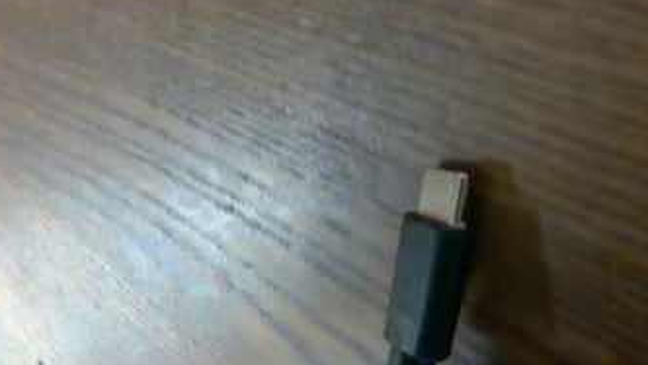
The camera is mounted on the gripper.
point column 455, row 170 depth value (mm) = 86
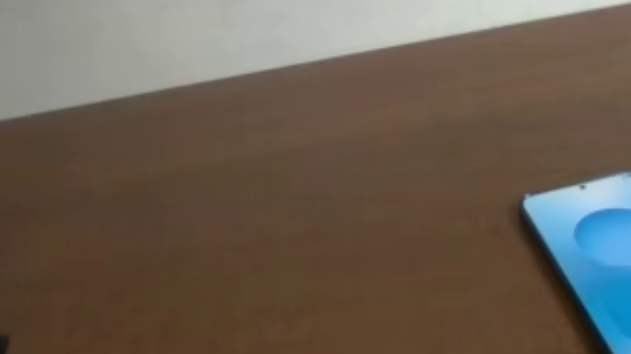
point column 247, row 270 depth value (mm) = 395
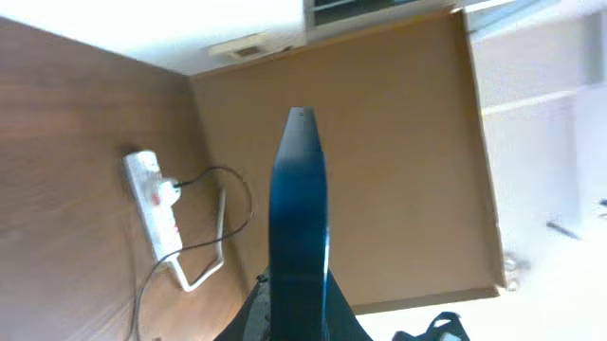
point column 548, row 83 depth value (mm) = 1908
